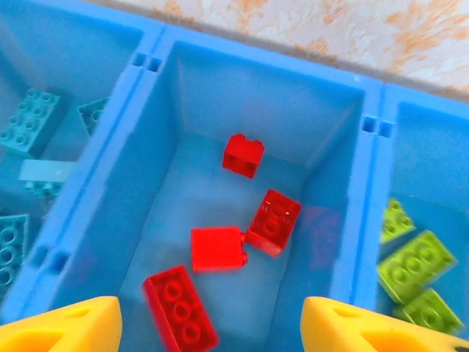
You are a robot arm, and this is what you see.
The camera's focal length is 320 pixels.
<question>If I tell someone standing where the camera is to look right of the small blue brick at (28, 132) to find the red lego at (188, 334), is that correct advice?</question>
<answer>Yes.</answer>
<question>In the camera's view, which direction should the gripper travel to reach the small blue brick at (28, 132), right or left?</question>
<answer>Left.</answer>
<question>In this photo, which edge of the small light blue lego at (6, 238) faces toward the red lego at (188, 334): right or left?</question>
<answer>Right.</answer>
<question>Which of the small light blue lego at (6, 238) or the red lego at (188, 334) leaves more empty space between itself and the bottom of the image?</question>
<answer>The small light blue lego.</answer>
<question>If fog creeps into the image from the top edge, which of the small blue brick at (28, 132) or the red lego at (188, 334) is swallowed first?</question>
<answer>The small blue brick.</answer>
